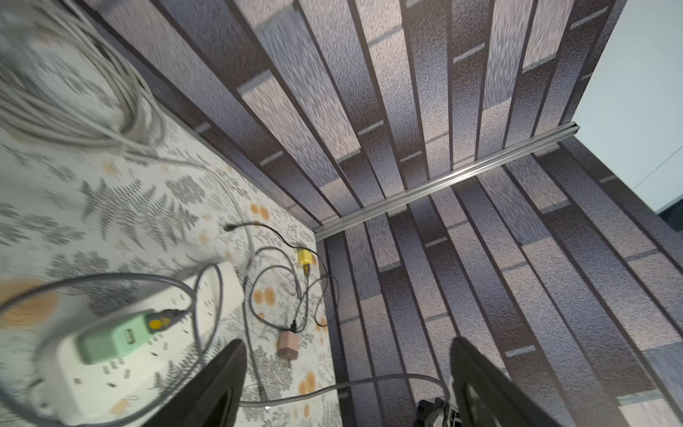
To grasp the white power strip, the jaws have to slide left.
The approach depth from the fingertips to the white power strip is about 2.3 in.
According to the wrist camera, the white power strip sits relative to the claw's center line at 5.3 in down.
